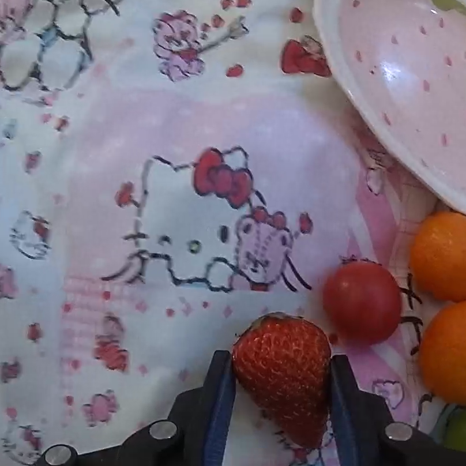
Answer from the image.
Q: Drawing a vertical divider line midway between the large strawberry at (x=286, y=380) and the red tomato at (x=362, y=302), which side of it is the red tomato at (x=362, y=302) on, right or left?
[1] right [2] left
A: 1
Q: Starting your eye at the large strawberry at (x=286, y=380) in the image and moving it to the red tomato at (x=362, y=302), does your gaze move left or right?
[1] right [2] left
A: 1
